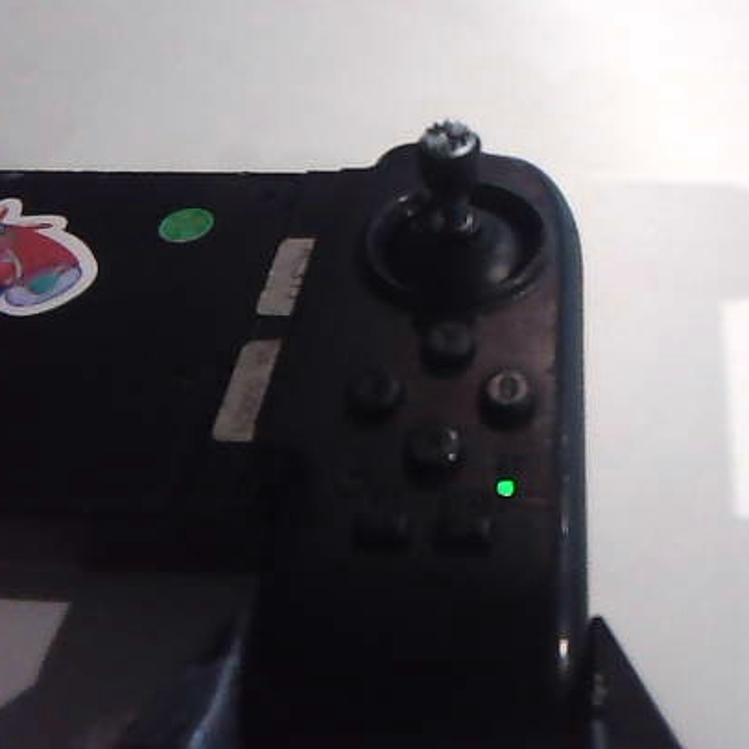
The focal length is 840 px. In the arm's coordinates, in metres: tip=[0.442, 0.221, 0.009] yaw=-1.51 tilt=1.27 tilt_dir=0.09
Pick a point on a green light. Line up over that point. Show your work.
Green light: at (506, 489)
Going straight down, the gripper lands at: (413, 630)
Gap right in the image: about 0.011 m
Gap up in the image: about 0.014 m
Image right, in the arm's axes = (cos(yaw), sin(yaw)) = (cos(-1.51), sin(-1.51)) = (0.061, -0.998)
Image up, in the arm's axes = (-sin(yaw), cos(yaw)) = (0.998, 0.061)
Move = gap right * image right + gap up * image up = 0.011 * (0.061, -0.998) + 0.014 * (0.998, 0.061) = (0.015, -0.010) m
Goal = tip + move = (0.442, 0.221) + (0.015, -0.010) = (0.457, 0.211) m
Distance to move = sqrt(0.015^2 + (-0.010)^2) = 0.018 m
Lined up to begin with (within 0.02 m)? 0.018 < 0.02, so yes
